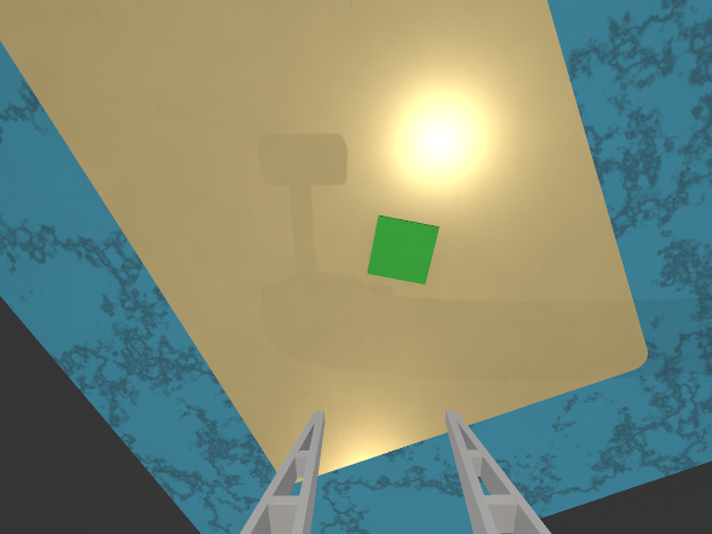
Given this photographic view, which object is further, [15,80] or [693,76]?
[15,80]

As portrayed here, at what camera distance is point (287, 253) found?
313 millimetres

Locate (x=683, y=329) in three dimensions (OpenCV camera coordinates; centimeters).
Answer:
(27.4, 5.3, 31.0)

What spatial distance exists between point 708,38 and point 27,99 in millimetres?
492

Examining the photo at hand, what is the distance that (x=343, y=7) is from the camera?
259mm

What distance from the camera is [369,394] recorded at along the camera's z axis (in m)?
0.347

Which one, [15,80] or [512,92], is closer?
[512,92]

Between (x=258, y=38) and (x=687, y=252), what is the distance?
36.3 cm

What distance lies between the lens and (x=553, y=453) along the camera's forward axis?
35.4 cm

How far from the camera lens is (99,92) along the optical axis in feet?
0.940

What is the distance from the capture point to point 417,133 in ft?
0.916

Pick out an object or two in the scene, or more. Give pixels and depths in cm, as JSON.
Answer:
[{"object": "tile", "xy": [402, 250], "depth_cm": 30.2}]

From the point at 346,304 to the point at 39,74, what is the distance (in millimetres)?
290

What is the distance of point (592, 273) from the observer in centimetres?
30.0

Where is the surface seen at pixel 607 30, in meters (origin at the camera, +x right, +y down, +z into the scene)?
(0.171, -0.160, 0.253)

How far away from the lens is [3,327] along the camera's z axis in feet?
4.496

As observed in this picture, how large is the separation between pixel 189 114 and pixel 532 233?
27.9cm
